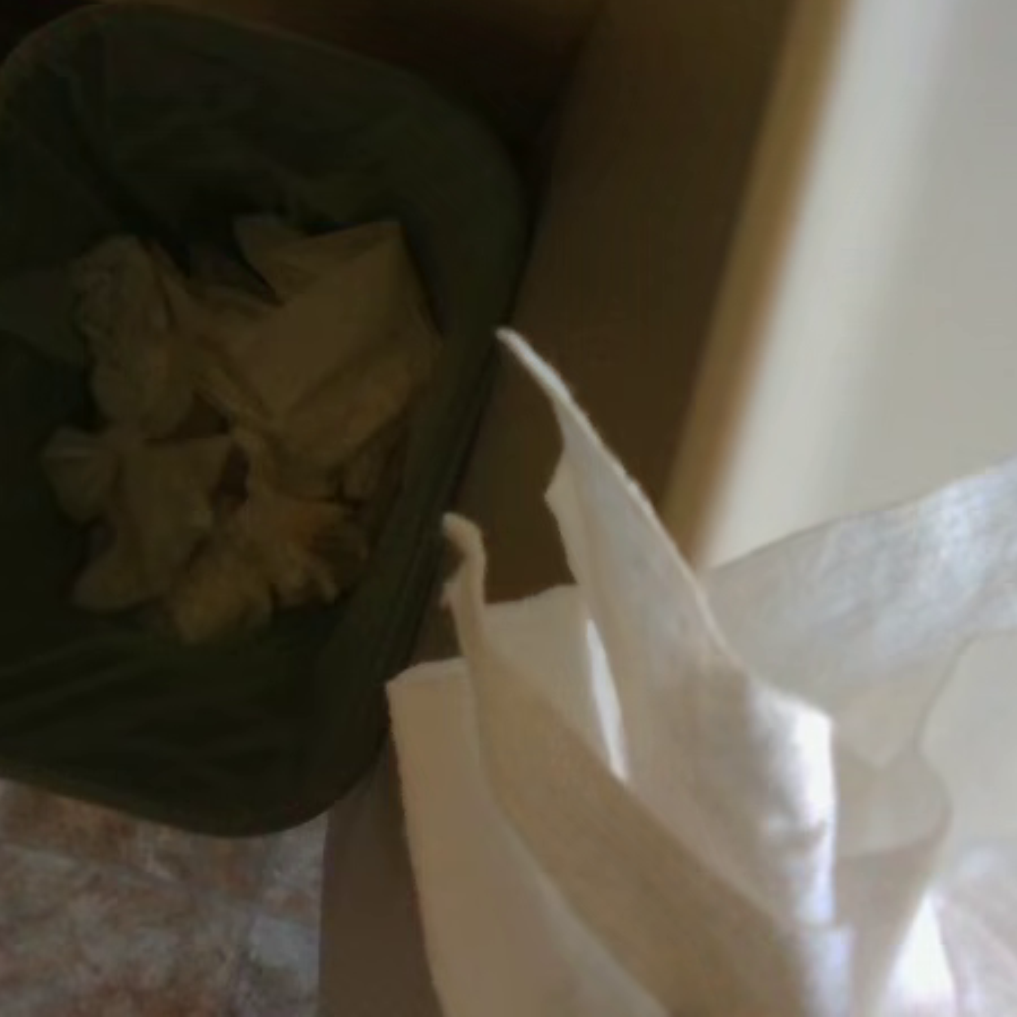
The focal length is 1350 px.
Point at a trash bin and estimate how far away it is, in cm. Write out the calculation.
Position in the image: (152, 123)
Edge pixels: (75, 796), (289, 37)
Size in the image = √((289 − 75)² + (796 − 37)²) = 789 px
Real size ≈ 36.8 cm
Depth = focal length × real size ÷ size in the image = 1350 × 36.8 ÷ 789 = 63.0 cm
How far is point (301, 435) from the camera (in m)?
0.84
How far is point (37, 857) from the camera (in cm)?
102.6
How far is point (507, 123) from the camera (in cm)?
84.9
